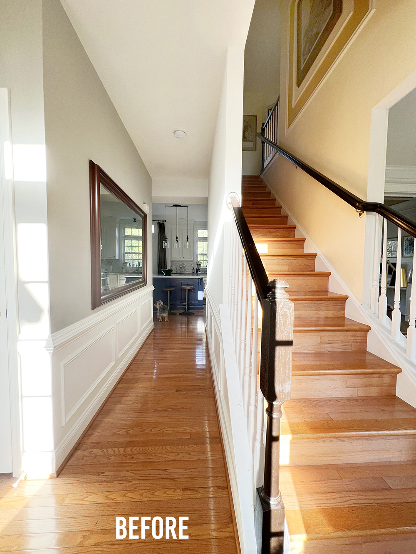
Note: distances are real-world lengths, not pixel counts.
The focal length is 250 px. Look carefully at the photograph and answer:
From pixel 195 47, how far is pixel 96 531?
299cm

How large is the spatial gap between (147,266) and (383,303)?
138 inches

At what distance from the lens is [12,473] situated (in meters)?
1.54

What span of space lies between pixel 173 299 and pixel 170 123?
461cm

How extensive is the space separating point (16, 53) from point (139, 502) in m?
2.53

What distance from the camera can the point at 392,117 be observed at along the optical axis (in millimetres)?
2502

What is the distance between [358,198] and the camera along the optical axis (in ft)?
6.18

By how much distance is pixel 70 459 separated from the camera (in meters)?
1.67

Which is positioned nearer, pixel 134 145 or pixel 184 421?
pixel 184 421

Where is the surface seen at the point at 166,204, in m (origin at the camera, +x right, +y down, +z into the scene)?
(-1.22, -2.14, 7.50)

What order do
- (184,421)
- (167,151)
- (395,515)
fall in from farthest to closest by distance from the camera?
(167,151), (184,421), (395,515)

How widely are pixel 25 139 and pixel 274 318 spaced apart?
165cm

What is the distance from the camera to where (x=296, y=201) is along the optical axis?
312cm

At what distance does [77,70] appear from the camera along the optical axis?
5.78 feet

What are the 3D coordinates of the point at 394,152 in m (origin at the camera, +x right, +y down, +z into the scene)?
(2.02, -1.35, 2.75)

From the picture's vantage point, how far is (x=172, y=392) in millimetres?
2502

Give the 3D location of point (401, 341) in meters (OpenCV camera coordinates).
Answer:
(1.24, 0.41, 1.63)

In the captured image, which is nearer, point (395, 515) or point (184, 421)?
point (395, 515)

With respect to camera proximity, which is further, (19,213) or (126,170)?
(126,170)

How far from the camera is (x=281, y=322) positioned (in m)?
0.81

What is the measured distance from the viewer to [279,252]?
2.77 m

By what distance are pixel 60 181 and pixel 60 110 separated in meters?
0.44

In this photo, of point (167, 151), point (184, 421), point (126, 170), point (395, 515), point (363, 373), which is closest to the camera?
point (395, 515)
